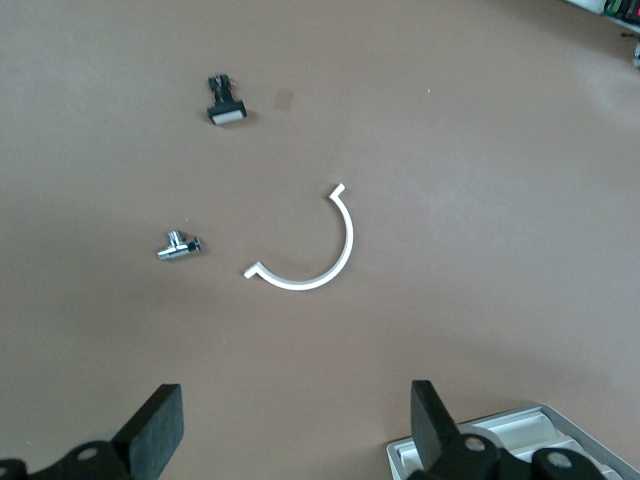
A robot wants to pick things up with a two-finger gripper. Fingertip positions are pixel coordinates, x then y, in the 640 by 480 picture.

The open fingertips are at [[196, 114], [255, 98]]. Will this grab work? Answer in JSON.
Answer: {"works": true}

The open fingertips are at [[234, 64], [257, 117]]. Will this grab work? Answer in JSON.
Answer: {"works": false, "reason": "slips"}

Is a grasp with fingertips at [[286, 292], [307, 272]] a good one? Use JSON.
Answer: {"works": true}

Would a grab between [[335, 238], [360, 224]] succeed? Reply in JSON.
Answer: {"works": true}

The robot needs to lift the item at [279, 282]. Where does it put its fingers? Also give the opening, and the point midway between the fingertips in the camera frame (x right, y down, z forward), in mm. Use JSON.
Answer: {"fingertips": [[324, 263], [338, 278]], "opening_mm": 31, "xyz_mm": [13, 41, 588]}

